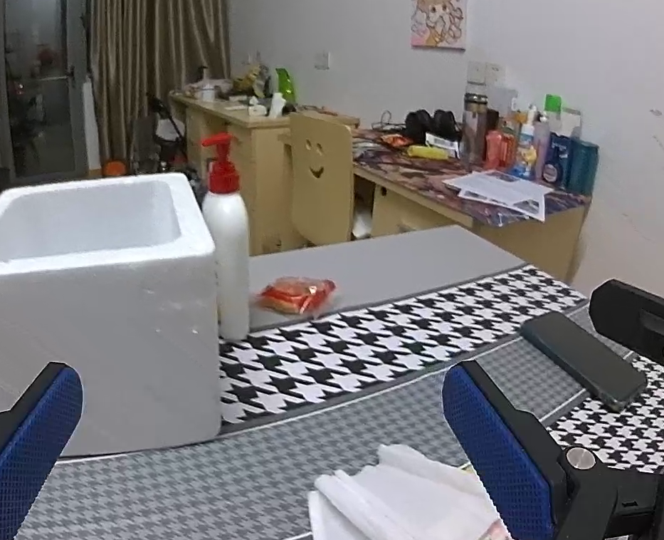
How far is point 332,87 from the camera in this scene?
7.169 ft

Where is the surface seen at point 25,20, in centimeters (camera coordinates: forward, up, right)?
(253.8, 207.8, -248.8)

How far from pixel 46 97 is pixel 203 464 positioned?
385.7 centimetres

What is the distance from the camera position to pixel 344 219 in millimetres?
1237

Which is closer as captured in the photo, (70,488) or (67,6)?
(70,488)

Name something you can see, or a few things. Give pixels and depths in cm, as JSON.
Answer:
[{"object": "empty white foam box", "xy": [95, 283], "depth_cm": 21.5}, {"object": "dark phone", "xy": [582, 360], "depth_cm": 40.7}, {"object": "grey table", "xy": [401, 261], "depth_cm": 62.4}, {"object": "red snack packet", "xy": [295, 296], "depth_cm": 47.3}]

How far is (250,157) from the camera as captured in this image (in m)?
1.877

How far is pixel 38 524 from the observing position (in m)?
0.205

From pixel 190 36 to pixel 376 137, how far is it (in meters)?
2.651

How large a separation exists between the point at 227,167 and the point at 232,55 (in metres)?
3.503

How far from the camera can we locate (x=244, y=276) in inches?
15.87

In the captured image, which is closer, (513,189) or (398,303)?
(398,303)

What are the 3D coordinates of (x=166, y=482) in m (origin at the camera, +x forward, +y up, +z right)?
(0.266, -0.152, -0.109)

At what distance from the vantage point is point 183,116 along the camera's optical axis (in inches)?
116.92

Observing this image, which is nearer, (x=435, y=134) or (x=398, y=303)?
(x=398, y=303)

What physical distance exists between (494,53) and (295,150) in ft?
2.532

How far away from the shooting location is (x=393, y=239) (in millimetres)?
692

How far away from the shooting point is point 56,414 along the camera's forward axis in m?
0.083
